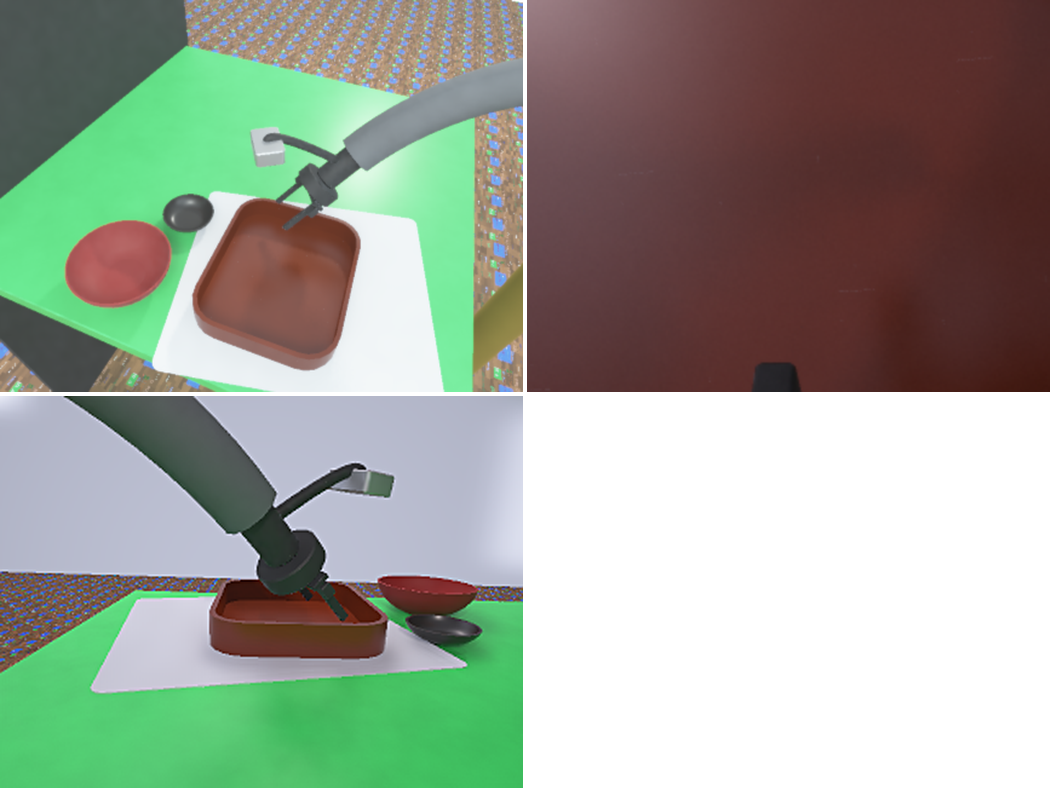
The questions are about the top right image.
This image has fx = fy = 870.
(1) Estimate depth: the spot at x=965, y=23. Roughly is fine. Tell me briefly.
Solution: 17 centimetres from the camera.
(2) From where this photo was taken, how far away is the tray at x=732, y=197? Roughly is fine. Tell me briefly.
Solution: Somewhere near 18 centimetres.
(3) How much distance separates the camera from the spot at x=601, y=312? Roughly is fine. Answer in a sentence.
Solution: I'd say 19 centimetres.
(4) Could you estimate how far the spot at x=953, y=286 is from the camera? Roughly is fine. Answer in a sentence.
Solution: That's 17 centimetres.
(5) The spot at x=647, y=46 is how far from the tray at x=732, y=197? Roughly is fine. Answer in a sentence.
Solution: My estimate is 4 centimetres.
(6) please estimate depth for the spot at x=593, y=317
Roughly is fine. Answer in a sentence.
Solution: I'd say 19 centimetres.
